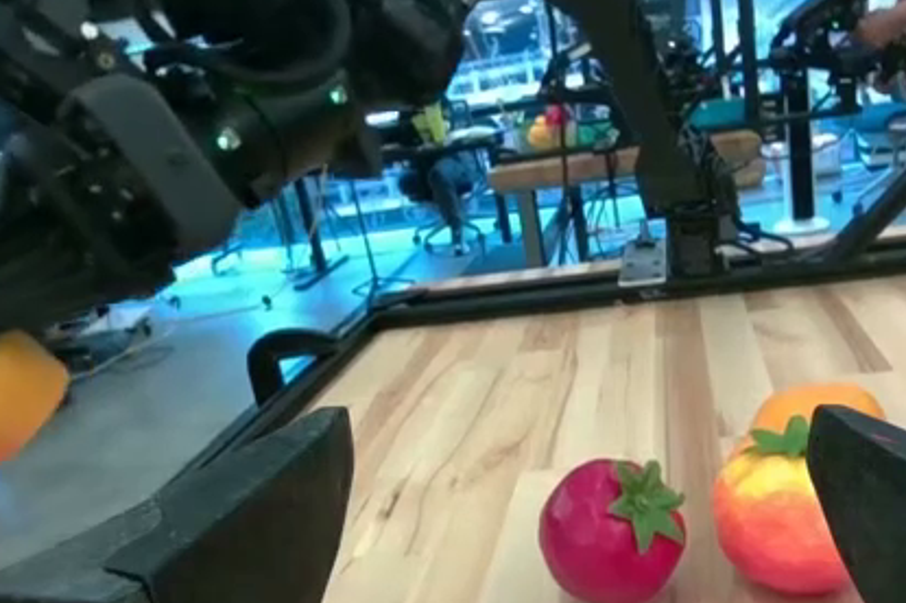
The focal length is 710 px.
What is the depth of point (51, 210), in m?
0.223
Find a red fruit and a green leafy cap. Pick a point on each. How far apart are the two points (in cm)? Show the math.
Red fruit: at (612, 534), depth: about 31.2 cm
Green leafy cap: at (647, 501), depth: about 32.3 cm
Gap in the image plane: about 2.1 cm
Depth gap = 32.3 - 31.2 = 1.1 cm
Distance = sqrt(gap in the image plane^2 + depth gap^2) = sqrt(2.1^2 + 1.1^2) = 2.4 cm
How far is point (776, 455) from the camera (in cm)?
32.4
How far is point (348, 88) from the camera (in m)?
0.314
